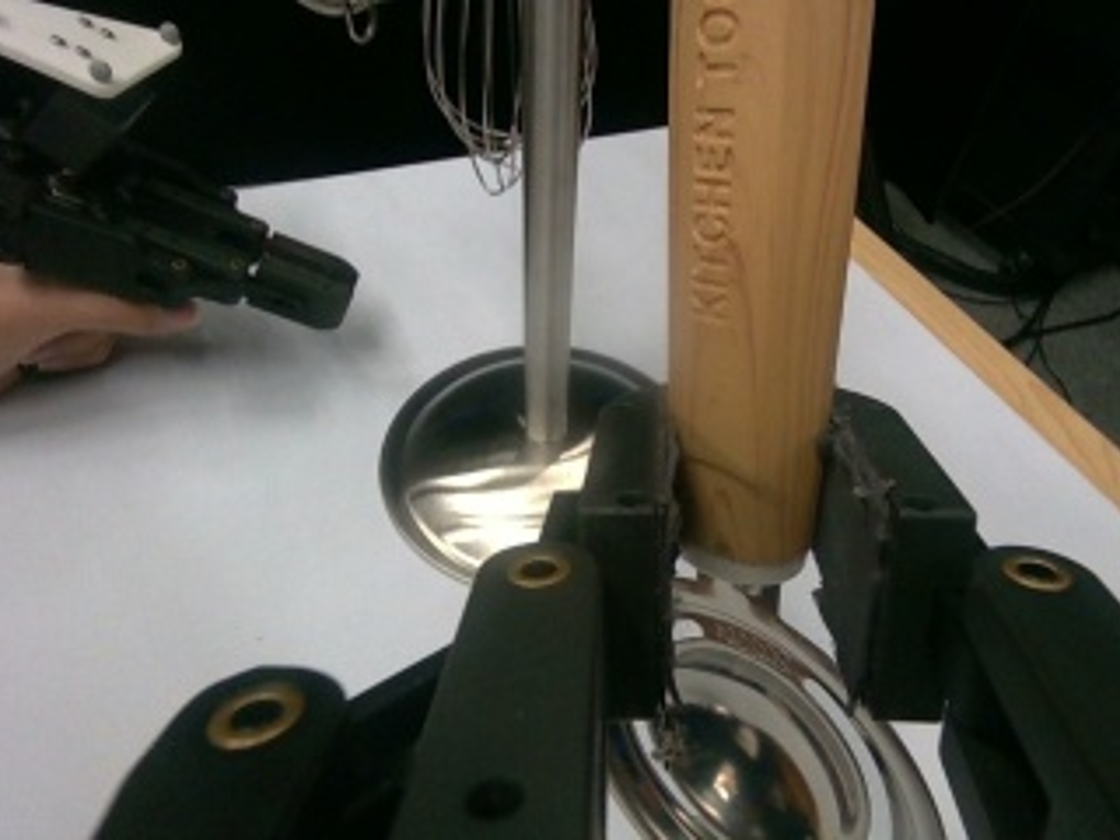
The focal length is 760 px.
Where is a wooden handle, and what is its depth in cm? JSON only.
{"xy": [768, 71], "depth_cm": 8.0}
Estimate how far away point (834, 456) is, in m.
0.093
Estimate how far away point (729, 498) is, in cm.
9.7
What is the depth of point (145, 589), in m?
0.290
